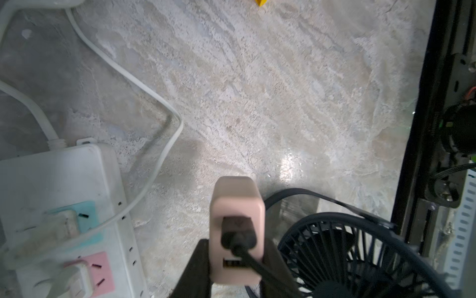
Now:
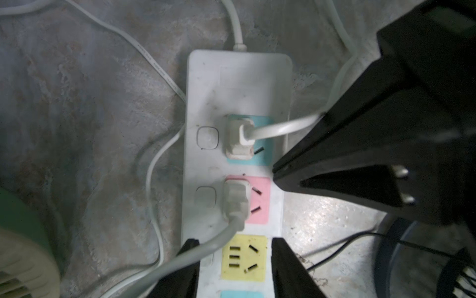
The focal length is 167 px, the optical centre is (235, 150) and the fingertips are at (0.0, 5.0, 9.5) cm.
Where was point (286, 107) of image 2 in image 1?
[102, 188]
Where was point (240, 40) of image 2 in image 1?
[53, 135]
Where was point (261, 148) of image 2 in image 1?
[90, 228]
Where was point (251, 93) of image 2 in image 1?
[65, 187]
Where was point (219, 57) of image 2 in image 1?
[20, 164]
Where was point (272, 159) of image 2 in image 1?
[103, 234]
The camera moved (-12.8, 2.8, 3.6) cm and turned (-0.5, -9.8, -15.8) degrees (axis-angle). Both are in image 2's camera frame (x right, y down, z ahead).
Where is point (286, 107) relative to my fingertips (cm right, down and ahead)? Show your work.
Match in image 1: (102, 188)
Lens distortion: small
Without the rotation = (102, 188) rotated by (0.5, 9.8, 15.8) degrees = (139, 153)
Disparity in x = 139 - 286 = -147 px
Pixels from centre = 139 - 235 = -96 px
Depth = (focal length × move right - pixels from centre × move ahead) / disparity = (167 × (-12.8) - (-96) × 3.6) / (-147) = (-2137.6 - (-345.6)) / (-147) = -1792 / (-147) = 12.2 cm
Right of the camera = (x - centre x) × depth / focal length = (286 - 235) × 12.2 / 167 = 3.7 cm
Down from the camera = (y - centre y) × depth / focal length = (107 - 150) × 12.2 / 167 = -3.1 cm
Offset = (right, down, depth) - fingertips = (3.7, -3.1, 12.2) - (0.0, 5.0, 9.5) = (3.7, -8.1, 2.7) cm
If I closed now, would that point be between the fingertips? no
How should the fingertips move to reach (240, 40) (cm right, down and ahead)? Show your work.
Match in image 1: (53, 135)
Lens distortion: small
Without the rotation = (53, 135) rotated by (0.5, 9.8, 15.8) degrees = (115, 97)
Disparity in x = 115 - 240 = -125 px
Pixels from centre = 115 - 235 = -120 px
Depth = (focal length × move right - pixels from centre × move ahead) / disparity = (167 × (-12.8) - (-120) × 3.6) / (-125) = (-2137.6 - (-432)) / (-125) = -1705.6 / (-125) = 13.6 cm
Right of the camera ≈ 0.5 cm
Down from the camera ≈ -8.4 cm
Offset = (right, down, depth) - fingertips = (0.5, -8.4, 13.6) - (0.0, 5.0, 9.5) = (0.5, -13.4, 4.1) cm
If I closed now, would that point be between the fingertips? no
